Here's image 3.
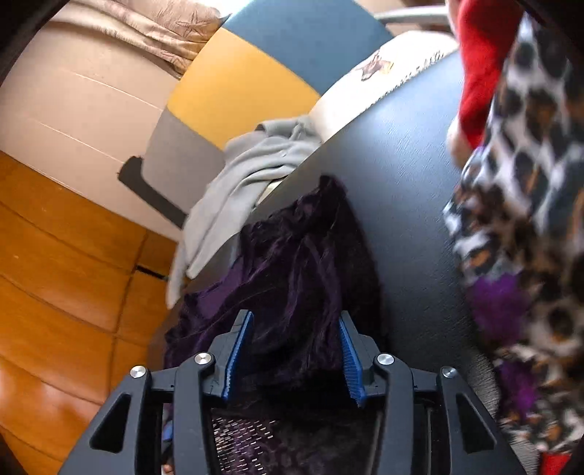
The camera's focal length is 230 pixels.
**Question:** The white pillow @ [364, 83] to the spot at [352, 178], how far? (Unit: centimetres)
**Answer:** 37.9cm

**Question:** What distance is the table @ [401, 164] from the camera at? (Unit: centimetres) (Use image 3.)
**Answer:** 16.5cm

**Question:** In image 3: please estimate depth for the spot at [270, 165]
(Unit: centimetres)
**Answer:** 57.2cm

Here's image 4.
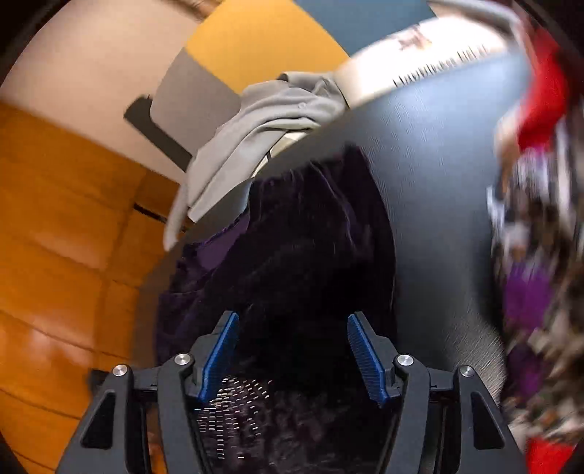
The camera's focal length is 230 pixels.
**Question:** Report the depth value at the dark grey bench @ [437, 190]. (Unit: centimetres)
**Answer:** 13.2cm

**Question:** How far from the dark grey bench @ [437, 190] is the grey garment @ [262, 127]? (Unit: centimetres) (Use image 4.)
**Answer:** 50.6cm

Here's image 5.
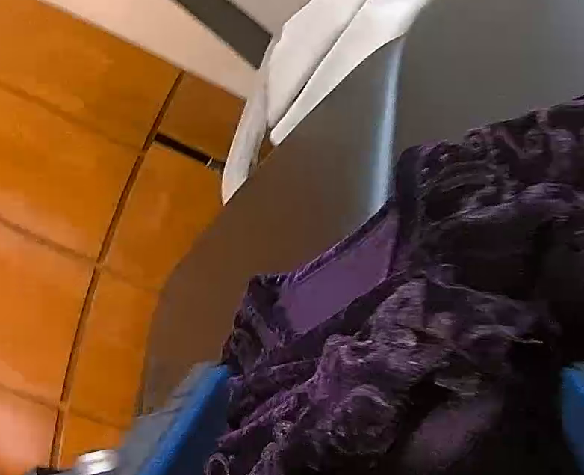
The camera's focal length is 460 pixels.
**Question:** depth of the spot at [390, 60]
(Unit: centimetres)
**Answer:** 39.8cm

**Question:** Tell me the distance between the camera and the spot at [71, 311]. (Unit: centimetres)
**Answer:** 107.5cm

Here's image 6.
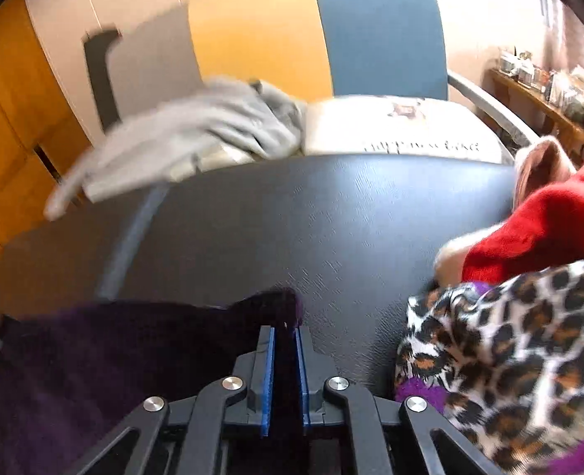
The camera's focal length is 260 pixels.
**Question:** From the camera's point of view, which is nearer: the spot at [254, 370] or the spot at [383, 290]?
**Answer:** the spot at [254, 370]

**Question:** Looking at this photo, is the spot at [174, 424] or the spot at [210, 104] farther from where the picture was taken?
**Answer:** the spot at [210, 104]

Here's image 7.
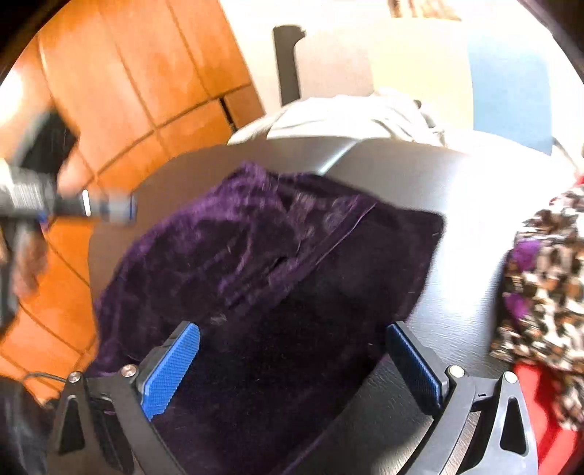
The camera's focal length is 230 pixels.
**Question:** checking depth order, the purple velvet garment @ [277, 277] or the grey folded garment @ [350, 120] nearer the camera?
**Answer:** the purple velvet garment

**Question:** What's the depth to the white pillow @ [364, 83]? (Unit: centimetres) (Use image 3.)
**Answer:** 38.5cm

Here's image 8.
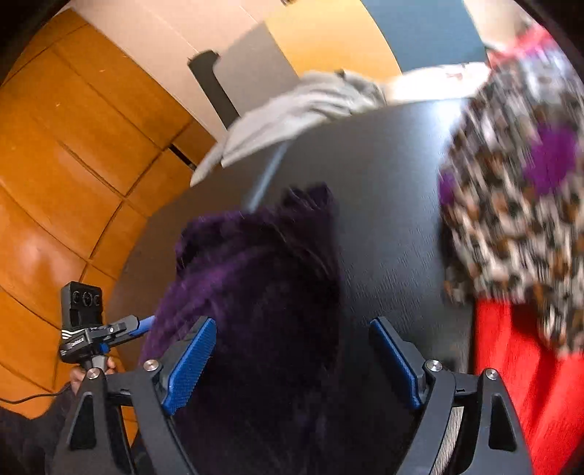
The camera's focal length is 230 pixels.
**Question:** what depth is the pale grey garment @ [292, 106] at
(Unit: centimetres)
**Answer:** 59.9cm

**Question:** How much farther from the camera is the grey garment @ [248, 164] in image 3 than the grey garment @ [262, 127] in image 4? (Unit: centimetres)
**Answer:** 8.6cm

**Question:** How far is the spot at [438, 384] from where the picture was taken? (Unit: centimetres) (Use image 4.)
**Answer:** 5.7cm

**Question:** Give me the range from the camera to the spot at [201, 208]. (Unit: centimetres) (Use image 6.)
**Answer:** 26.5cm

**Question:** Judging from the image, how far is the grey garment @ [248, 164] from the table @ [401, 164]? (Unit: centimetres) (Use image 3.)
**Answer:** 51.6cm

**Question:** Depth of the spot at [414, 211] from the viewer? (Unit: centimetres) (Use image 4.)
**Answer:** 14.2cm

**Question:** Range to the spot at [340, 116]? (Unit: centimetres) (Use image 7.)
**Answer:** 61.1cm

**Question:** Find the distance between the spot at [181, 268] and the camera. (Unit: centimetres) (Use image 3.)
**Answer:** 79.2cm

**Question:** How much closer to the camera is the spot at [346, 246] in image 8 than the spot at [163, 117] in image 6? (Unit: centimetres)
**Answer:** 39.2cm

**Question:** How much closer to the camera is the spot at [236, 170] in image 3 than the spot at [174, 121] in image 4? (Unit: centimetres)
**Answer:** 11.0cm

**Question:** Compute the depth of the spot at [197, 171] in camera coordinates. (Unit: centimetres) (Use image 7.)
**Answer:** 52.9cm

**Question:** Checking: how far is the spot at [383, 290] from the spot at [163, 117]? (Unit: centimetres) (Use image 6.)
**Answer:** 68.5cm

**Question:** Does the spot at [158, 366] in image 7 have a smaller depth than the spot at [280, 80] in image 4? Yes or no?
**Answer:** yes

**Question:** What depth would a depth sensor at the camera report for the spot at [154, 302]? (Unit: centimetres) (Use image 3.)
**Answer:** 106.0cm

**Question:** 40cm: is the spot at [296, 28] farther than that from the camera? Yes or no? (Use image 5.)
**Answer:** yes

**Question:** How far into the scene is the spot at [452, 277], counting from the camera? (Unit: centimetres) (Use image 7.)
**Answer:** 15.3cm

